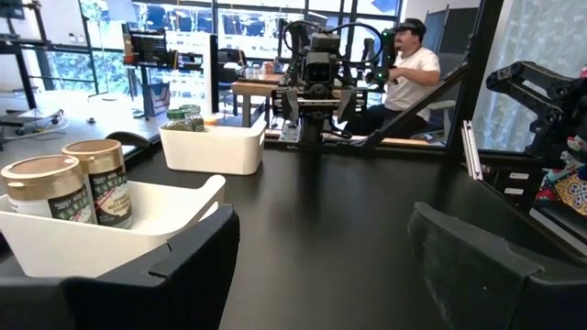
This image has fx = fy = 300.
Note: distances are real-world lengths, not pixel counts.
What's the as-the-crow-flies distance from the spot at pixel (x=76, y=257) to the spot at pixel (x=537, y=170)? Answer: 36.3 inches.
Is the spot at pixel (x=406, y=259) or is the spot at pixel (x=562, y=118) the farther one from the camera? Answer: The spot at pixel (x=562, y=118).
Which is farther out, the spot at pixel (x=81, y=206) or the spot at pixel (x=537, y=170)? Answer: The spot at pixel (x=537, y=170).
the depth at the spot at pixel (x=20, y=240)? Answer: 11.1 inches.
